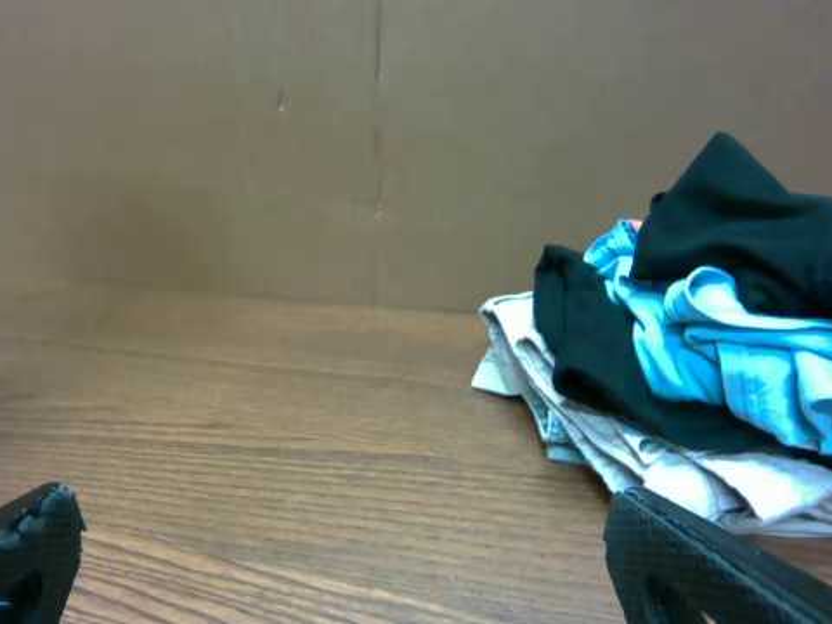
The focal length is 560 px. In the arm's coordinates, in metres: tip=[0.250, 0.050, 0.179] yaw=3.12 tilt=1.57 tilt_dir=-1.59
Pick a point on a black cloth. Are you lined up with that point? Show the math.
Black cloth: pixel (806, 248)
Going straight down, the gripper lands: below the picture
Gap right in the picture: about 0.245 m
Gap up in the picture: about 0.212 m
Picture right, in the arm's axes = (cos(yaw), sin(yaw)) = (cos(3.12), sin(3.12)) = (-1.000, 0.022)
Picture up, in the arm's axes = (-sin(yaw), cos(yaw)) = (-0.022, -1.000)
Move = gap right * picture right + gap up * picture up = 0.245 * (-1.000, 0.022) + 0.212 * (-0.022, -1.000) = (-0.250, -0.207) m
New position = tip + move = (0.250, 0.050) + (-0.250, -0.207) = (0.000, -0.157) m
Length of the move = sqrt((-0.250)^2 + (-0.207)^2) = 0.325 m
Lined up (within 0.02 m)? 0.325 >= 0.02, so no
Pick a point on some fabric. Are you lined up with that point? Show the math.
Fabric: pixel (803, 373)
Going straight down, the gripper lands: below the picture
Gap right in the picture: about 0.233 m
Gap up in the picture: about 0.174 m
Picture right, in the arm's axes = (cos(yaw), sin(yaw)) = (cos(3.12), sin(3.12)) = (-1.000, 0.022)
Picture up, in the arm's axes = (-sin(yaw), cos(yaw)) = (-0.022, -1.000)
Move = gap right * picture right + gap up * picture up = 0.233 * (-1.000, 0.022) + 0.174 * (-0.022, -1.000) = (-0.237, -0.169) m
New position = tip + move = (0.250, 0.050) + (-0.237, -0.169) = (0.013, -0.119) m
Length of the move = sqrt((-0.237)^2 + (-0.169)^2) = 0.291 m
Lined up (within 0.02 m)? 0.291 >= 0.02, so no
